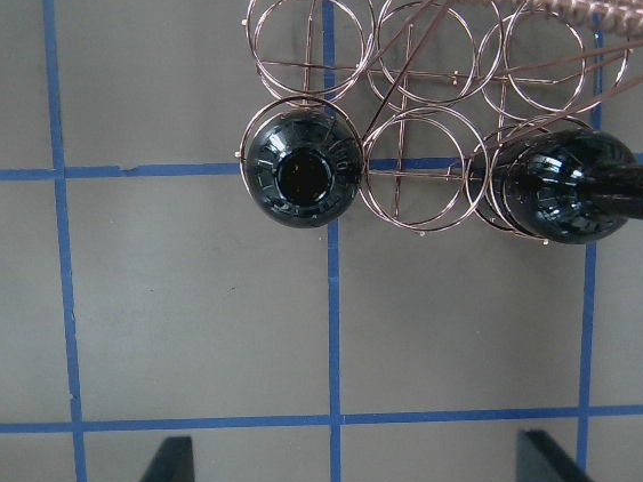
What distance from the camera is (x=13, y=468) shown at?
1.649ft

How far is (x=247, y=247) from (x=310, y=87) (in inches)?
6.07

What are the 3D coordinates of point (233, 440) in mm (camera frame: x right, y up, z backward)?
(-84, -192, -504)

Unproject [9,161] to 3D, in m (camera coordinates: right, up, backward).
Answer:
(-0.280, 0.071, -0.471)

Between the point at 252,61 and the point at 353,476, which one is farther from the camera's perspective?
the point at 353,476

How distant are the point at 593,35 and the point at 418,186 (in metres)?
0.203

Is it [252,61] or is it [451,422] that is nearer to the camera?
[252,61]

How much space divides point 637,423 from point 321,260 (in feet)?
1.137

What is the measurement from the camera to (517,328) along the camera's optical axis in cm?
49.9

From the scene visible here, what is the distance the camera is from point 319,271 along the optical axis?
1.602ft

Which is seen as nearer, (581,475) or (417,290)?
(581,475)

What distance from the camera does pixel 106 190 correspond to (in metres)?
0.476

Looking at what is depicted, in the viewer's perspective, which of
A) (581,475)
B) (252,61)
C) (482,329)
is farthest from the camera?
(482,329)

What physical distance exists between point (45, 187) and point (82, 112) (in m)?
0.076

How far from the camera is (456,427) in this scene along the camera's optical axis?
50.8 centimetres

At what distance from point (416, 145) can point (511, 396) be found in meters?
0.256

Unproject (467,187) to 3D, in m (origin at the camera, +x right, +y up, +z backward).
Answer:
(0.117, 0.043, -0.426)

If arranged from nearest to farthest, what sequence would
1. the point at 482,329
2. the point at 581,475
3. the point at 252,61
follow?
1. the point at 581,475
2. the point at 252,61
3. the point at 482,329

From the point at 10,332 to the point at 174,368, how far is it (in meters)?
0.155

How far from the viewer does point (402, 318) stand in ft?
1.624

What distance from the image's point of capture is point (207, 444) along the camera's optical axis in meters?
0.504

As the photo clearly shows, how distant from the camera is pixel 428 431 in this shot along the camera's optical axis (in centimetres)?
50.8

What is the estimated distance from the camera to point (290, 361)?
49.7cm
